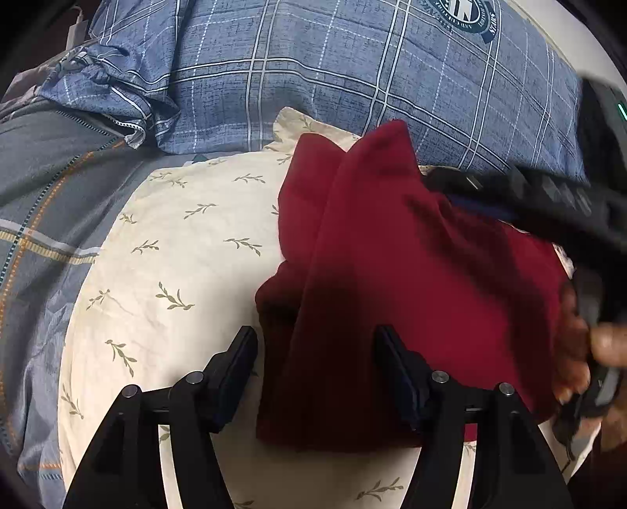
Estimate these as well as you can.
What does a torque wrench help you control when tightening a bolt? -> How tightly it's turned
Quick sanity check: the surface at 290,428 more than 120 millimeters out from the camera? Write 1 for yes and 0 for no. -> 0
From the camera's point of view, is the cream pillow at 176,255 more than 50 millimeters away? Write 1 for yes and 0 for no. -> 1
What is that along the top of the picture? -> It's a blue plaid fabric with white lines and part of a round badge on it.
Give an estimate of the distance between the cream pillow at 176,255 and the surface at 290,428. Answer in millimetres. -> 102 millimeters
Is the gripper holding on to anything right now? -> No, its jaws are open and don't appear to be gripping anything.
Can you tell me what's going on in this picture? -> A black gripper with open jaws is in front of a dark red cloth lying on cream leaf-patterned fabric, with plaid fabrics around it and a hand at the right.
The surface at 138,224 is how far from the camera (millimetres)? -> 131 millimeters
